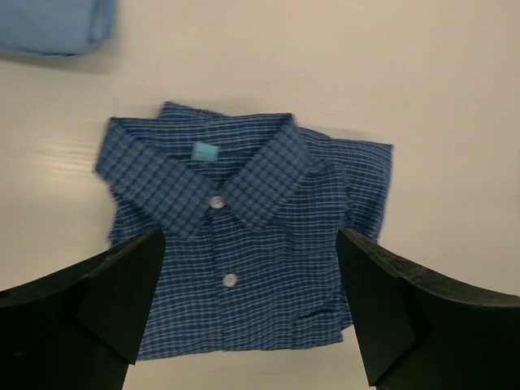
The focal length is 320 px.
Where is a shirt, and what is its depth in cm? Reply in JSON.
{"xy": [249, 219], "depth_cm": 28.6}
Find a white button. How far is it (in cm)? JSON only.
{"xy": [230, 279], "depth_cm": 30.8}
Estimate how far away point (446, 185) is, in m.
0.418
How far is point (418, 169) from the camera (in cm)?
40.4
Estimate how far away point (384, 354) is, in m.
0.094
